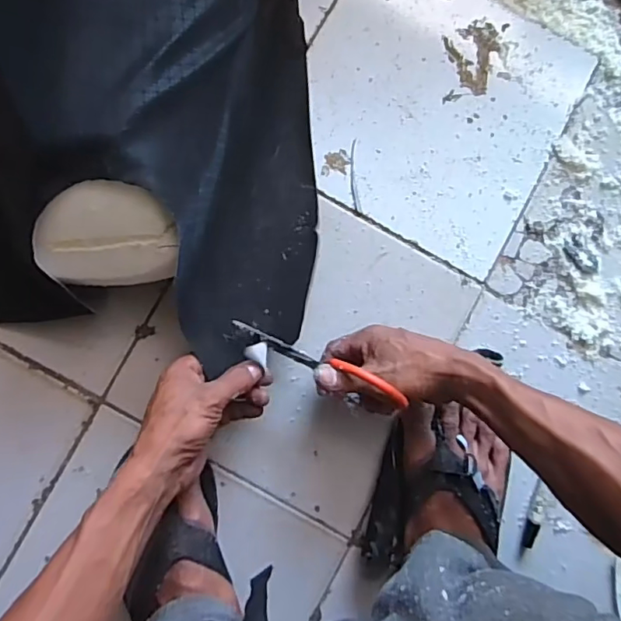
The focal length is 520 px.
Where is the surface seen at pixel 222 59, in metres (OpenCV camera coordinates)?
(-0.080, -0.231, 0.446)

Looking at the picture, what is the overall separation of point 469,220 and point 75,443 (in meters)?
0.470

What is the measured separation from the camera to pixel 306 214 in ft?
1.724

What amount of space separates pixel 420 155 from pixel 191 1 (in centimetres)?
27.7

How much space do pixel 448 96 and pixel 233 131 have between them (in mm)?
243

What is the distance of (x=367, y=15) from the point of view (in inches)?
20.61

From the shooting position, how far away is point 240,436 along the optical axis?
0.585 m

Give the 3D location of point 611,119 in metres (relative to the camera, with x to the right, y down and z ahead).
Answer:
(0.340, -0.215, 0.538)

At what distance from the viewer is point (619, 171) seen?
0.542 metres

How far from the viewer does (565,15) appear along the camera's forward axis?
52.3 centimetres

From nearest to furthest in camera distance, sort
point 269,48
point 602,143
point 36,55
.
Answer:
point 36,55
point 269,48
point 602,143

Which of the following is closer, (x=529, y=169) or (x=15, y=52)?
(x=15, y=52)

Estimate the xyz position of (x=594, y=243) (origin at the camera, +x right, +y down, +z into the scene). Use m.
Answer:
(0.312, -0.077, 0.552)

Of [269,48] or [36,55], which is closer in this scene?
[36,55]

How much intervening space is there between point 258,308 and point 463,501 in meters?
0.269

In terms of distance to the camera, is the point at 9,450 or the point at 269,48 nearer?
the point at 269,48

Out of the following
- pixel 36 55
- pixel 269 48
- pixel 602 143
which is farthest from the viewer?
pixel 602 143

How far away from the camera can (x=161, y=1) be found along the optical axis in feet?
1.343

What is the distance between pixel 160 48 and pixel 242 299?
0.239 metres

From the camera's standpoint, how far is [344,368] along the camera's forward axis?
0.469 metres

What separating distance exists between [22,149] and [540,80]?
1.699ft

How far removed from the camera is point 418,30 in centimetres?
52.5

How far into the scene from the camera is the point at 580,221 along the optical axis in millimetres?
549
